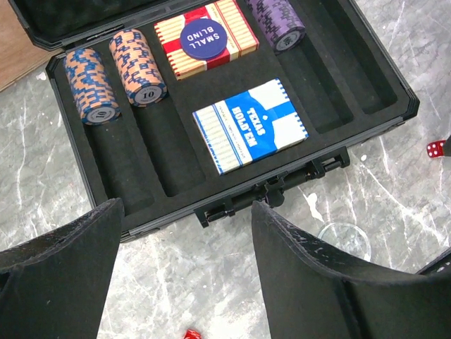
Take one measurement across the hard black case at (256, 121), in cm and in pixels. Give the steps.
Real span: about 33.4 cm
Edges: (64, 121), (404, 121)
Span in the image = 404 - 64 = 340 px
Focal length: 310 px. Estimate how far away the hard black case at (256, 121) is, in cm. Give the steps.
Depth = focal length * real span / span in the image = 310 * 33.4 / 340 = 30.5 cm
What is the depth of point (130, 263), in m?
0.336
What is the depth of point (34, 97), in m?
0.368
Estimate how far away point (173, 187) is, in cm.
30.5
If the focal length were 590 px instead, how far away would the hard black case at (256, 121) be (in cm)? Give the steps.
Depth = focal length * real span / span in the image = 590 * 33.4 / 340 = 58.0 cm
